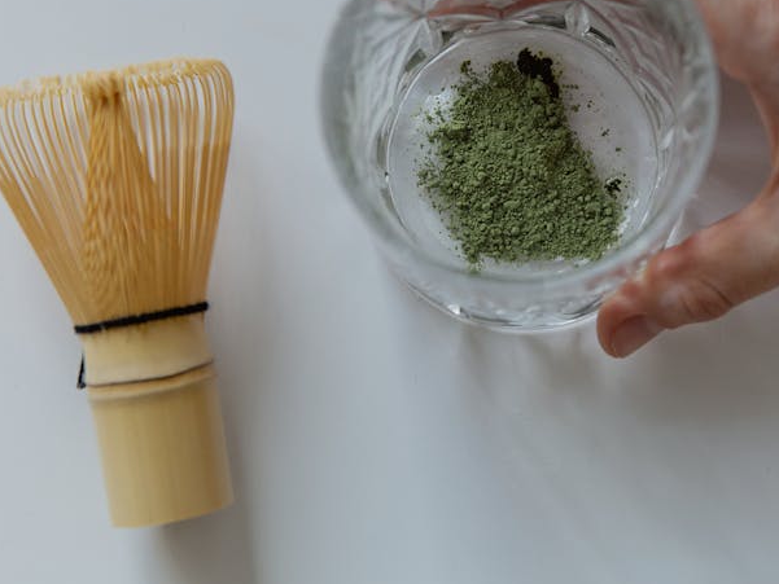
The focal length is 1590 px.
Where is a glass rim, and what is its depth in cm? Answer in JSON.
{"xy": [683, 175], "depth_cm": 33.8}
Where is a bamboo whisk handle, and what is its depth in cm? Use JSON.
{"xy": [157, 421], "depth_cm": 36.2}
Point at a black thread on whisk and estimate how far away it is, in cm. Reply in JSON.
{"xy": [132, 321], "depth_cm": 36.2}
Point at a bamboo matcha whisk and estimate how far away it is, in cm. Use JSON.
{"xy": [128, 260], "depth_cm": 36.1}
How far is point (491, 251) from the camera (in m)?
0.36
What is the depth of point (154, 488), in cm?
36.4
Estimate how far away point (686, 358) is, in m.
0.38
